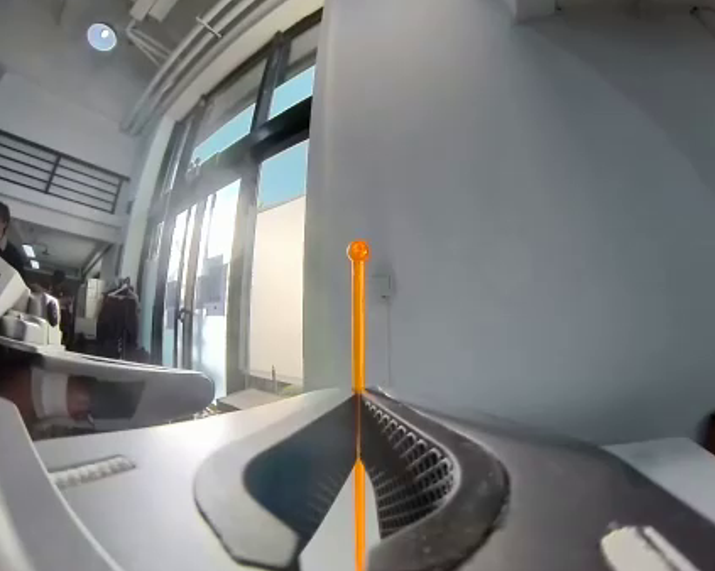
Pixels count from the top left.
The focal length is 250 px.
pixel (506, 144) range from camera (metres)	0.72
camera depth of pixel (227, 303) (metres)	1.82
far object pixel (330, 272) vs pixel (465, 387)	pixel (330, 272)
point-to-point distance pixel (595, 303)–pixel (506, 144) (metres)	0.59
